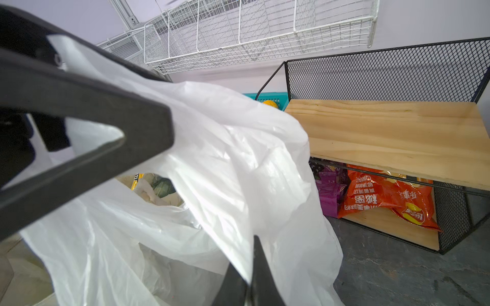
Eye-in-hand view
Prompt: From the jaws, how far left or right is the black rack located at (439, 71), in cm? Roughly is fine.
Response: 29 cm to the right.

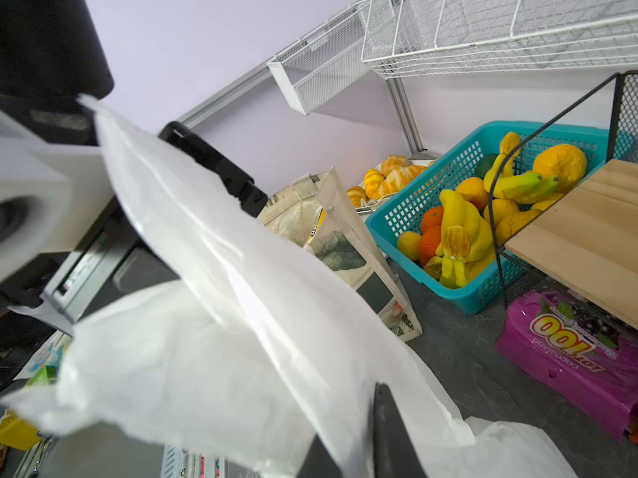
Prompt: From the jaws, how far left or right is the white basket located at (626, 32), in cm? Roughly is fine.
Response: 20 cm to the right.

